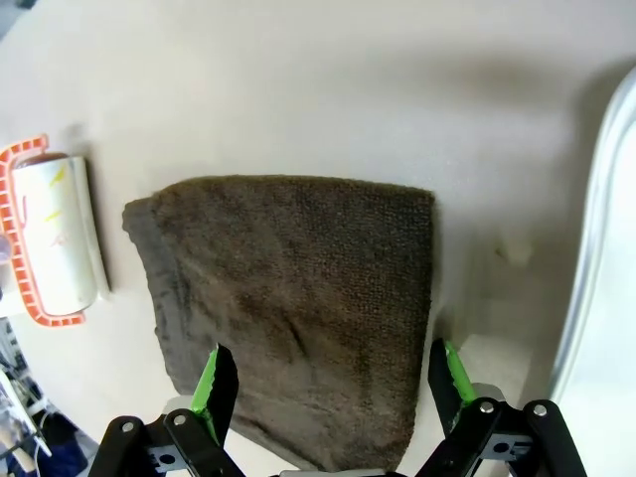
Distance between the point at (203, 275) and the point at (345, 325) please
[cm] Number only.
7.8
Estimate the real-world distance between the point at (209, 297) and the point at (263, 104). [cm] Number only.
10.1
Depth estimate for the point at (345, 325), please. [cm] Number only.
15.3
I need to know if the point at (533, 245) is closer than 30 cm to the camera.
Yes.
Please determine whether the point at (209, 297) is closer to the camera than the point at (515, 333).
No.
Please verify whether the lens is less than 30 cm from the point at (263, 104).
Yes.
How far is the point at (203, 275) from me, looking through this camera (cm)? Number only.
18.1
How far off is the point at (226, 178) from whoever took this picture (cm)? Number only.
16.3
